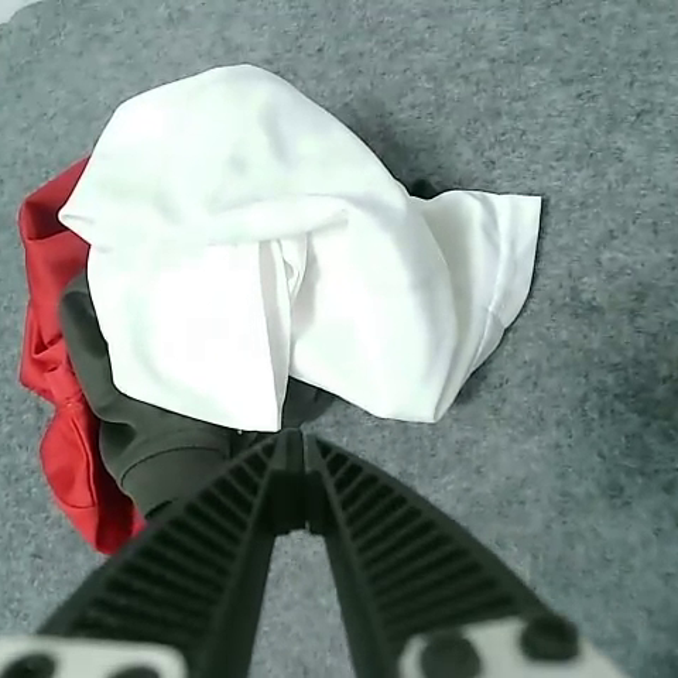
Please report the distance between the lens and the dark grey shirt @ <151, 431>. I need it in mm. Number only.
261
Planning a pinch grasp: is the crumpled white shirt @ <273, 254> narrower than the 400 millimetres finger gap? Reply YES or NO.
YES
